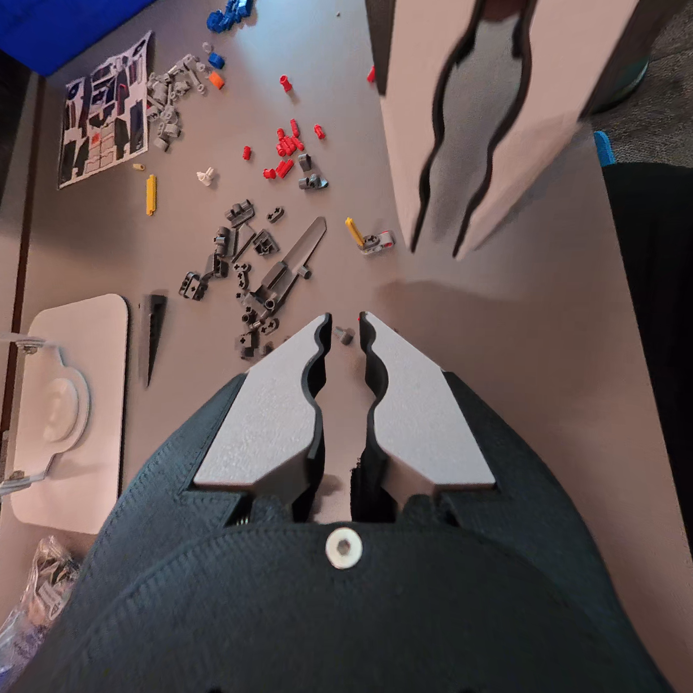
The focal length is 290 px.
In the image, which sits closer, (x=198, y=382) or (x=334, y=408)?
(x=334, y=408)

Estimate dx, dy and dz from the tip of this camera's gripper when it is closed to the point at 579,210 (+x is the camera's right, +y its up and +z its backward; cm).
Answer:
(13.2, 6.1, -1.3)

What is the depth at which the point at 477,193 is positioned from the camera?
12.5cm

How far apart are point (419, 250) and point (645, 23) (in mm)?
122

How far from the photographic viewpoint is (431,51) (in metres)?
0.097

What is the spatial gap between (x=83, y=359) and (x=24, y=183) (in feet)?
1.000

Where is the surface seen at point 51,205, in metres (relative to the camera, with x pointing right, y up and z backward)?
(-0.370, 0.176, -0.364)

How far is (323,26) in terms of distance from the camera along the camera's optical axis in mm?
245

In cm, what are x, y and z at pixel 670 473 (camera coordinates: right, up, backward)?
(15.4, -6.0, -13.8)

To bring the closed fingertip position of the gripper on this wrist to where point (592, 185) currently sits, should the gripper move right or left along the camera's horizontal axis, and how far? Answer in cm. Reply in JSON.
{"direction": "right", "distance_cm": 13.8}

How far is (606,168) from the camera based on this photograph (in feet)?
1.129

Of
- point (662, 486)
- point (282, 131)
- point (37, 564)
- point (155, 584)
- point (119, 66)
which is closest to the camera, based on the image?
point (155, 584)

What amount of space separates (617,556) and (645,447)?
5.4 centimetres

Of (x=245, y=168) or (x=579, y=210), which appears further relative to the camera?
(x=245, y=168)

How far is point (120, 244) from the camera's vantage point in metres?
0.306

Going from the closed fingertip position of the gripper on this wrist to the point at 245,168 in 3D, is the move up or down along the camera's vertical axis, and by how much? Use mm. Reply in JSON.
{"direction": "up", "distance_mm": 142}

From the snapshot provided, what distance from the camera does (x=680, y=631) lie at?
13.1cm

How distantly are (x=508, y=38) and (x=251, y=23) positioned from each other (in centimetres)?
23.9

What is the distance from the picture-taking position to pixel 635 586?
0.137m

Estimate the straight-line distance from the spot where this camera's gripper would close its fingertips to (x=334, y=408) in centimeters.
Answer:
7.7

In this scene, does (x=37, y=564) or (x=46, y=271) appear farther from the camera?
(x=46, y=271)

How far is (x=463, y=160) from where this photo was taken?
0.191 m

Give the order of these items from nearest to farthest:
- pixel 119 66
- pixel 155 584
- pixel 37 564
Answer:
pixel 155 584 < pixel 37 564 < pixel 119 66

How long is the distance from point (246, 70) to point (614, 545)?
439mm

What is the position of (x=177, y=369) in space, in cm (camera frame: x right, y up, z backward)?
(-15.0, -2.0, -25.7)

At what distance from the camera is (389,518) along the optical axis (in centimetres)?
17.9

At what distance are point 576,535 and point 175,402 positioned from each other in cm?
27.6
